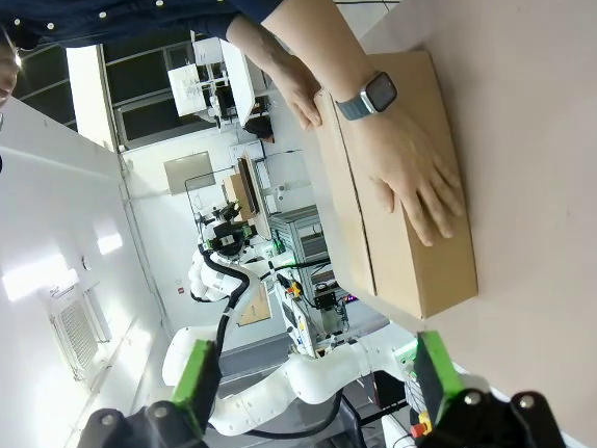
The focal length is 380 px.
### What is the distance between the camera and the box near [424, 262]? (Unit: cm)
47.1 cm

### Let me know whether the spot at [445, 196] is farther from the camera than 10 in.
yes

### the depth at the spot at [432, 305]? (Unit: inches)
18.8 in

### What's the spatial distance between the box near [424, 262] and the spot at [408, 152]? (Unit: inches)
5.7 in

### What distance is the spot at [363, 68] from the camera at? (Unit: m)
0.381 m

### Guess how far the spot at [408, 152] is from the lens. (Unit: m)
0.425 m

